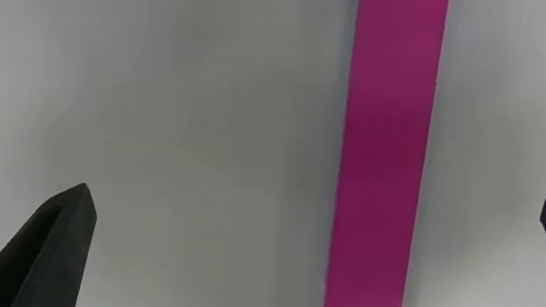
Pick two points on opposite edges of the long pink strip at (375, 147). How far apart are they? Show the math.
Physical span ≈ 1.9 cm
Edges: (343, 143), (424, 154)
Span in the image = sqrt((424 - 343)^2 + (154 - 143)^2) = 82 px
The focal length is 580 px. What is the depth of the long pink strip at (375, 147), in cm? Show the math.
Depth = focal length * physical span / span in the image = 580 * 1.9 / 82 = 13.4 cm
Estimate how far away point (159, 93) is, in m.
0.150
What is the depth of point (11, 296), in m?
0.092
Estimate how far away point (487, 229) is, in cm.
15.5
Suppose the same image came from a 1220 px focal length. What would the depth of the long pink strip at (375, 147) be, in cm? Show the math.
Depth = focal length * physical span / span in the image = 1220 * 1.9 / 82 = 28.3 cm
